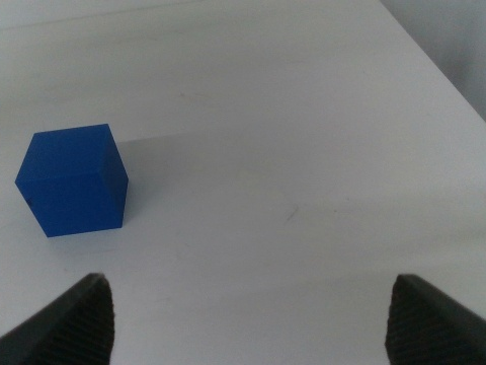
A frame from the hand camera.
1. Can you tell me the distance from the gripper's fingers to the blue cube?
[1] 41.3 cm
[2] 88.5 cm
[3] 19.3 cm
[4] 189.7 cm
3
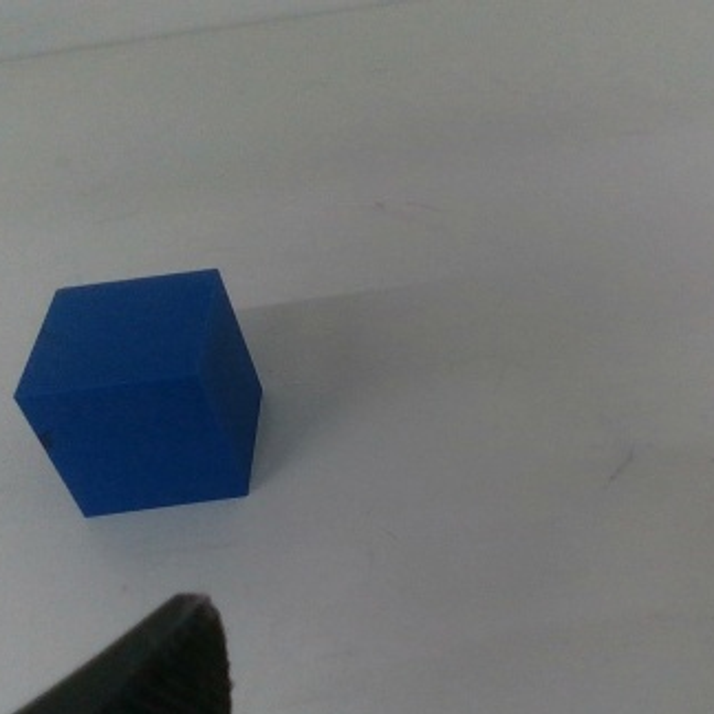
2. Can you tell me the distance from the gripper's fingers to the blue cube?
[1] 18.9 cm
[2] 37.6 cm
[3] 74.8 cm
1
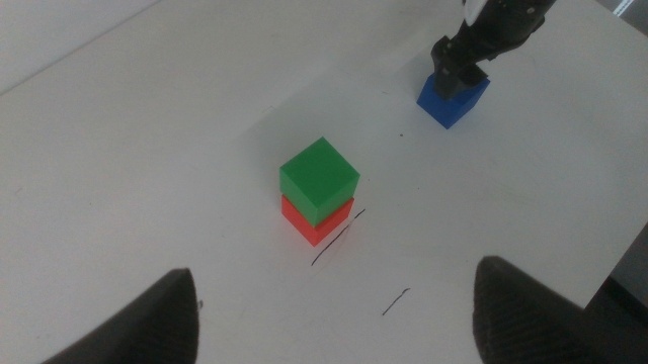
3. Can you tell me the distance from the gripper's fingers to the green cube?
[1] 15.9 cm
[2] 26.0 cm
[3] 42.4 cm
2
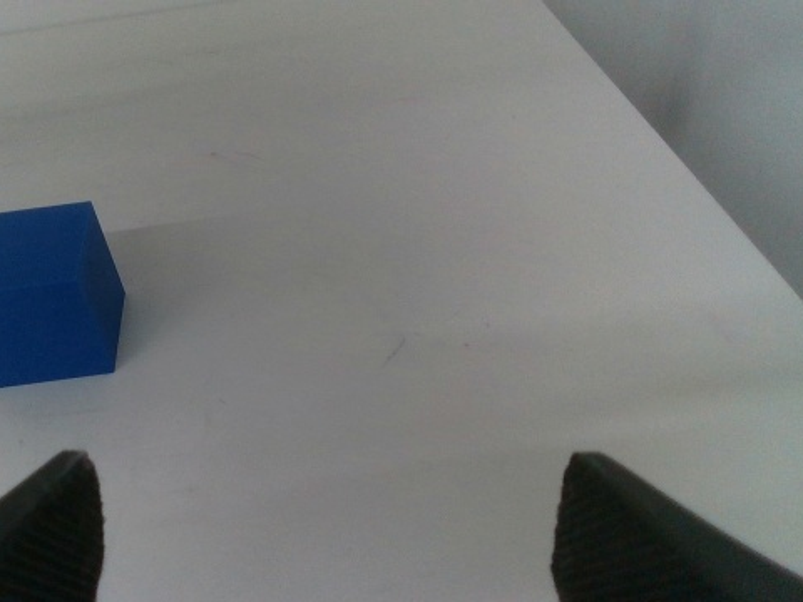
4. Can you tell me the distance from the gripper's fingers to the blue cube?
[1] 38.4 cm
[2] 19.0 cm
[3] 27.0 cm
2
